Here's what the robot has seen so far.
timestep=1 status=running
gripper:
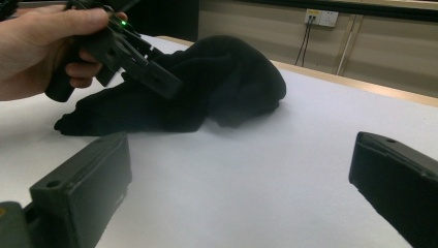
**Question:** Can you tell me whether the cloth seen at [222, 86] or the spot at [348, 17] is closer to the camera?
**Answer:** The cloth seen at [222, 86], I think.

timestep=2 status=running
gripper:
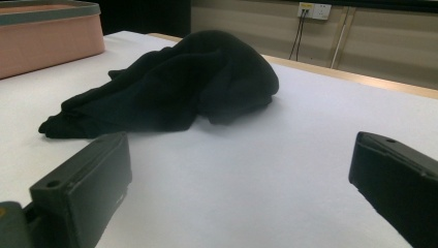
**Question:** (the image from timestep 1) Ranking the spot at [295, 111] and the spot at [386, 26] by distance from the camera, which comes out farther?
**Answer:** The spot at [386, 26].

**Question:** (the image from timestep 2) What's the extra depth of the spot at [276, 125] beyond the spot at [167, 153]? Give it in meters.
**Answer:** Roughly 0.041 m farther from the camera.

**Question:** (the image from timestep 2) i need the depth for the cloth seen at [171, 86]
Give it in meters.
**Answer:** The cloth seen at [171, 86] sits about 0.254 m away.

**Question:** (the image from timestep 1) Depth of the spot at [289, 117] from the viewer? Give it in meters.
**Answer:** About 0.293 m.

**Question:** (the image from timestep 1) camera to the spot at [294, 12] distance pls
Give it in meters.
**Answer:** Approximately 1.350 m.

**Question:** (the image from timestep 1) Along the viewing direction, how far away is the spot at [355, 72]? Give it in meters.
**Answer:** The spot at [355, 72] sits about 1.350 m away.

